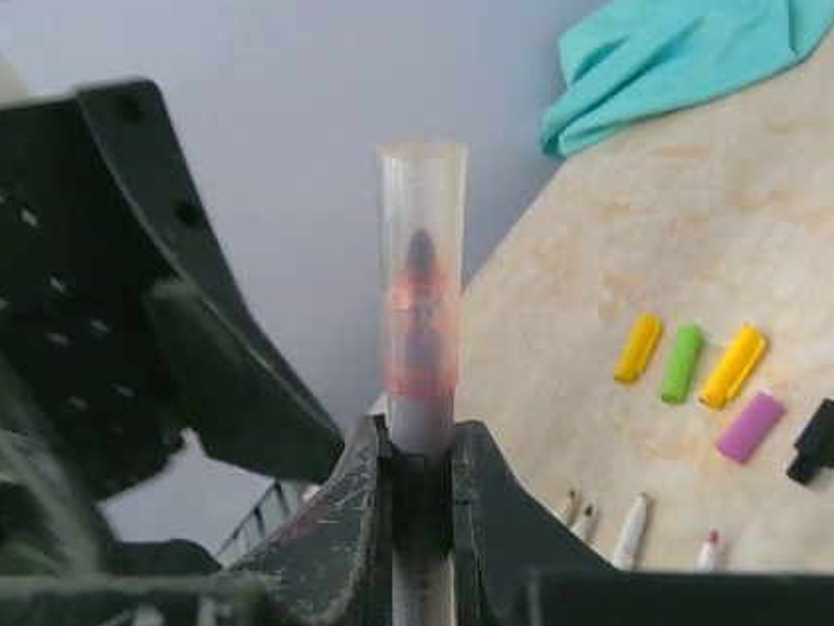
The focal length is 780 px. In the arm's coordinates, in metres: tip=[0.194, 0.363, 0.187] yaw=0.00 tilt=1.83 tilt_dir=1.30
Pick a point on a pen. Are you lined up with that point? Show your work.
Pen: at (418, 383)
Spot straight below the gripper: below the picture
Offset right in the picture ~ 0.015 m
Offset up in the picture ~ -0.017 m, after correcting for the viewing angle (in raw pixels, the point is above the landing spot)
Picture right, in the arm's axes = (cos(yaw), sin(yaw)) = (cos(0.00), sin(0.00)) = (1.000, 0.000)
Picture up, in the arm's axes = (-sin(yaw), cos(yaw)) = (0.000, 1.000)
Move = offset right * picture right + offset up * picture up = 0.015 * (1.000, 0.000) + (-0.017) * (0.000, 1.000) = (0.015, -0.017) m
Target = tip + move = (0.194, 0.363) + (0.015, -0.017) = (0.209, 0.346) m
Distance to move = sqrt(0.015**2 + (-0.017)**2) = 0.023 m
Lined up (within 0.02 m)? 0.023 >= 0.02, so no
